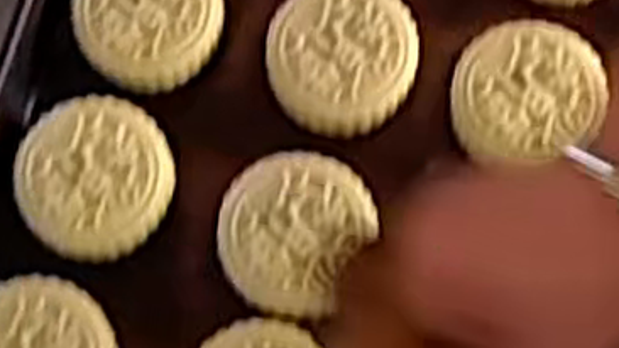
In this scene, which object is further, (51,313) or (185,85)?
(185,85)

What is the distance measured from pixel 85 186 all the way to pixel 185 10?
0.10 meters

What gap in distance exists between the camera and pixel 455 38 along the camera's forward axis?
0.59 meters

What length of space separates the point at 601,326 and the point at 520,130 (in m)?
0.17

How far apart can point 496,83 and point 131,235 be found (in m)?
0.18

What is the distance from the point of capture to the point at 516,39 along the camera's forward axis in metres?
0.57

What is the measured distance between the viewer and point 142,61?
1.921 ft

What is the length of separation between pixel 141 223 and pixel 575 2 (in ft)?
0.78

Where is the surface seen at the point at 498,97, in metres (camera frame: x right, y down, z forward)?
(0.087, -0.036, 0.561)

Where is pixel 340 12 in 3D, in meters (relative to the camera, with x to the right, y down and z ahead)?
(0.015, -0.077, 0.580)

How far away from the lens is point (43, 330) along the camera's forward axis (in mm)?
538

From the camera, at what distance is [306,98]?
57.4cm

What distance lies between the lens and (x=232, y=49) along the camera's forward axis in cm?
60.3

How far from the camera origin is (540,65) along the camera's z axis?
0.56 metres

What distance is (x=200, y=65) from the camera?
23.24 inches

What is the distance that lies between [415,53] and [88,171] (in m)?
0.16

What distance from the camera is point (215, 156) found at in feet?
1.91

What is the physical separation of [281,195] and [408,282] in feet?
0.49

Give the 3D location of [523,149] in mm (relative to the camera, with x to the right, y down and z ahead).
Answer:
(97, -11, 553)
